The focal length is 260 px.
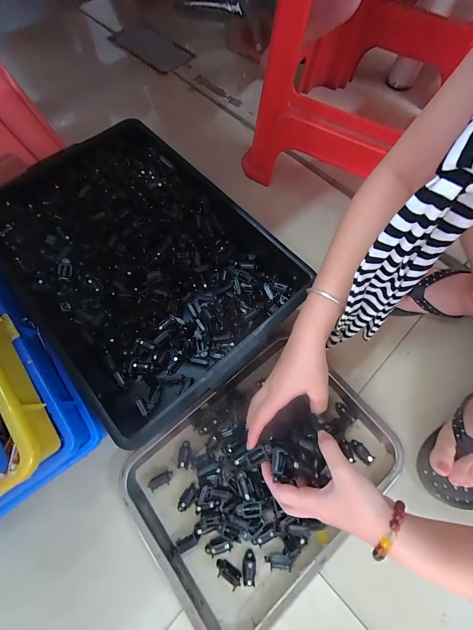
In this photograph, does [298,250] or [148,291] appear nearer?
[148,291]

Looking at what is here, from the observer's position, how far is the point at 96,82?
88.1 centimetres

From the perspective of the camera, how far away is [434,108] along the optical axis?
9.26 inches

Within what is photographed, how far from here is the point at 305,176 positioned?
56.4 centimetres

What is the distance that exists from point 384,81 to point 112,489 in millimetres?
1086

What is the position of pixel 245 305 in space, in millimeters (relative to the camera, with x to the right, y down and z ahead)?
(15, -16, 425)

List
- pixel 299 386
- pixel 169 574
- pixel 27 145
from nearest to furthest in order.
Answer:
pixel 299 386, pixel 169 574, pixel 27 145

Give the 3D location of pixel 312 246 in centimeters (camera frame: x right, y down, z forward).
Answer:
(17.4, -15.7, 58.8)

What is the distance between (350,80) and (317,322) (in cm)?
78.0

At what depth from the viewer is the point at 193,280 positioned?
469 millimetres

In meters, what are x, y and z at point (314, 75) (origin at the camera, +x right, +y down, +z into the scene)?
(0.197, -0.607, 0.648)

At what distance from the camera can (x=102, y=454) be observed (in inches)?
14.91

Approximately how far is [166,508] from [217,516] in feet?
0.241

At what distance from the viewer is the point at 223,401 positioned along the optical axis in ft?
1.292

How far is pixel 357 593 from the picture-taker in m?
0.330

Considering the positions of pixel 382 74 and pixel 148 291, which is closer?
pixel 148 291

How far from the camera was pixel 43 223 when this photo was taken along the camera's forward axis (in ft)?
1.371

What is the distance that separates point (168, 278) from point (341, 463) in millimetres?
372

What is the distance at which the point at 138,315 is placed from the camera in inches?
16.90

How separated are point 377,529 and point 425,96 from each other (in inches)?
37.92

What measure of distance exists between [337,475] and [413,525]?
68 millimetres

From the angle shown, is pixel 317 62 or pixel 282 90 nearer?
pixel 282 90

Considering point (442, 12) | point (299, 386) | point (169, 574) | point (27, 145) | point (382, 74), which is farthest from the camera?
point (382, 74)
